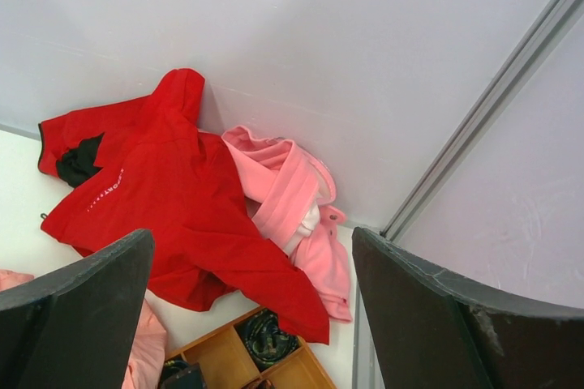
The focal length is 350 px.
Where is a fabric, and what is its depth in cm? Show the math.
Pixel: (286, 181)
Edges: (270, 139), (337, 319)
Size in pixels = √((337 − 270)² + (319 − 139)²) = 192 px
Physical size ≈ 32.5 cm
Depth = focal length × physical size / size in pixels = 350 × 32.5 / 192 = 59.2 cm
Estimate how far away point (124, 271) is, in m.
0.12
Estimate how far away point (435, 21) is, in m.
0.49
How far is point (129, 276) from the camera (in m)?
0.12
